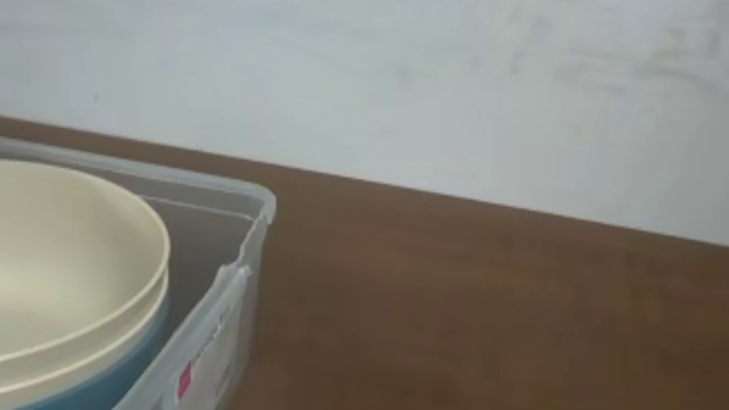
- Less than 800 millimetres from the camera: is that where point (122, 140) is?
= Yes.
- Distance of point (443, 265) from camera < 830 millimetres?
= Yes.
- Point (250, 211) closer than 200 millimetres to the lens?
= No.
- camera to point (501, 292) distance pls
In millimetres, please.
= 494
- What is the distance between the camera and point (79, 359)? In millimetres, please.
= 260
